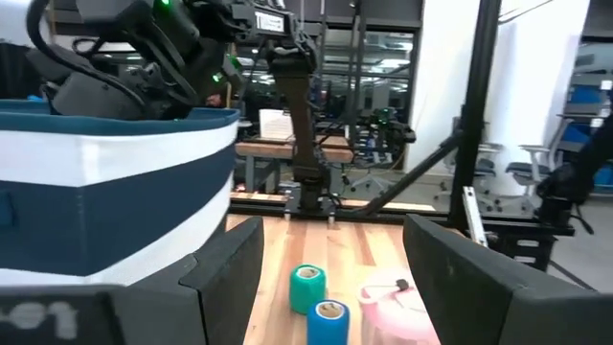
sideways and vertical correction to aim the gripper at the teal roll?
Go 0.011 m to the left and 0.221 m down.
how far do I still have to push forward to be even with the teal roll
Approx. 0.241 m.
